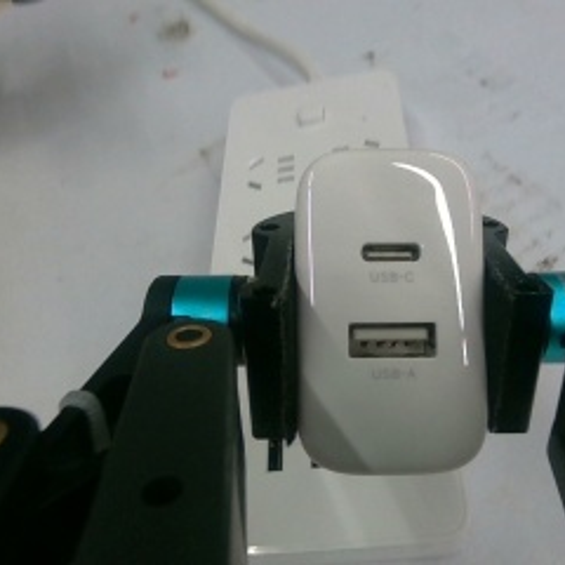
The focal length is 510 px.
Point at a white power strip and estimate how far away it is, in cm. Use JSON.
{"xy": [328, 516], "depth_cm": 14.8}
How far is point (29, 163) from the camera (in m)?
0.32
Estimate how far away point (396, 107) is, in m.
0.24
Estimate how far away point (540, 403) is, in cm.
18.4
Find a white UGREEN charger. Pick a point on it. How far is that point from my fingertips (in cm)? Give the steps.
Where the fingertips would meet: pixel (374, 311), depth ≈ 11.2 cm
White UGREEN charger: pixel (387, 210), depth ≈ 9.5 cm
Forward = object depth − fingertip depth = 9.5 − 11.2 = -1.7 cm
Right of the fingertips ≈ 0.1 cm
Down from the fingertips ≈ -2.0 cm
Straight-line distance = √(forward² + right² + down²) = √((-1.7)² + 0.1² + (-2.0)²) = 2.6 cm
